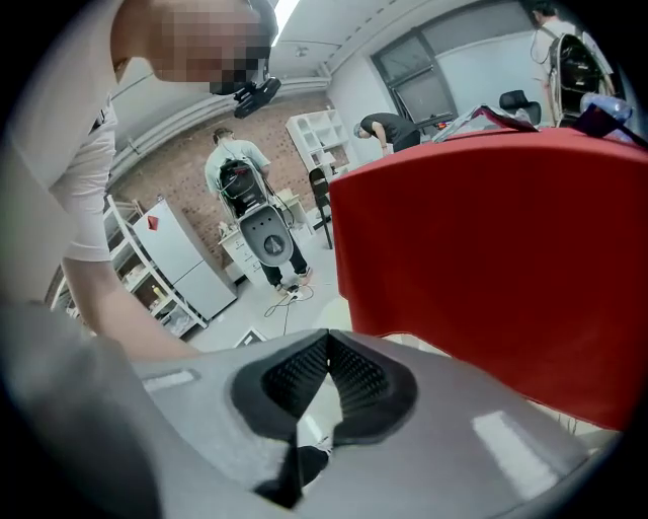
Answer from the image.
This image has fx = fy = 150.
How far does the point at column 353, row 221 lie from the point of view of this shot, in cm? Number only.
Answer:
20
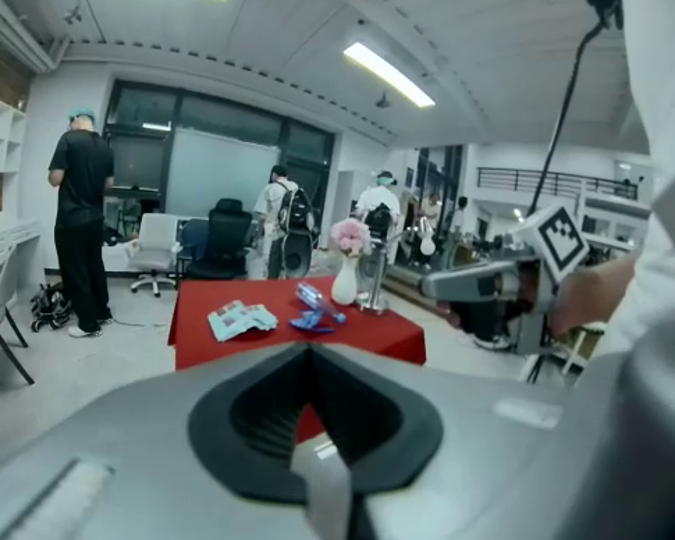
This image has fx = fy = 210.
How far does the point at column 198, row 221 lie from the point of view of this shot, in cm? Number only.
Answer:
227
